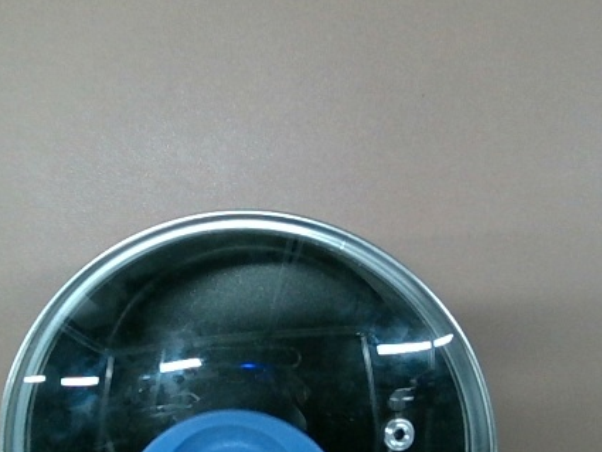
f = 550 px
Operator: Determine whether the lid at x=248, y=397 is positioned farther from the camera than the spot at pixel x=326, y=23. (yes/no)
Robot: no
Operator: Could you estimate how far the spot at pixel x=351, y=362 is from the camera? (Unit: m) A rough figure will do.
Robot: 0.20
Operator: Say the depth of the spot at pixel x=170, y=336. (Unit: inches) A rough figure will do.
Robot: 8
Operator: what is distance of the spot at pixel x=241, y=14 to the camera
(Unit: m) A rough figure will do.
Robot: 0.27
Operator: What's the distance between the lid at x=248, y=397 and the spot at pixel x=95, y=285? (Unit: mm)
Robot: 69
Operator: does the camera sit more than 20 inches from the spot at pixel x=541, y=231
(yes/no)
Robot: no
